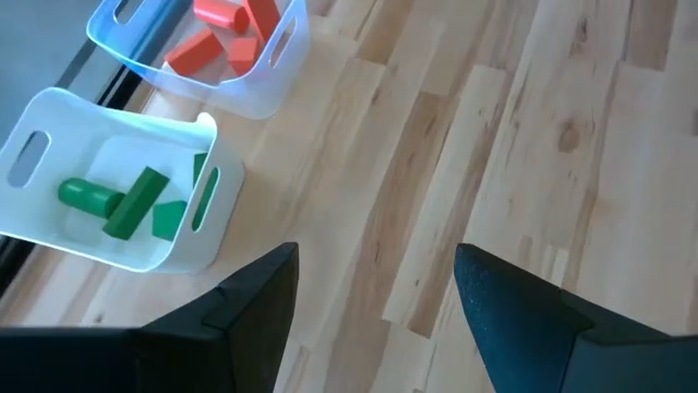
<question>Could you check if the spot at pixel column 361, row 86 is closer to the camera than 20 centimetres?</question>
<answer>No</answer>
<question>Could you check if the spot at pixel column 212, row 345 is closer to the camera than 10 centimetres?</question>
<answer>Yes</answer>
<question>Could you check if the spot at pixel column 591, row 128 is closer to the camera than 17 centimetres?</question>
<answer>No</answer>
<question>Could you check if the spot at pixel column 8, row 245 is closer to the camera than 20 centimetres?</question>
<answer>No</answer>
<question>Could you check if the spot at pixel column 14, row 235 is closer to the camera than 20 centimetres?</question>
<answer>No</answer>
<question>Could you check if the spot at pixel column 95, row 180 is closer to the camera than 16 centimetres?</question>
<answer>No</answer>
